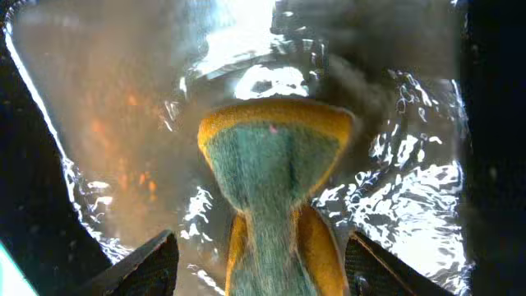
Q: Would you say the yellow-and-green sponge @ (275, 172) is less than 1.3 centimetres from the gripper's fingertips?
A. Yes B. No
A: B. No
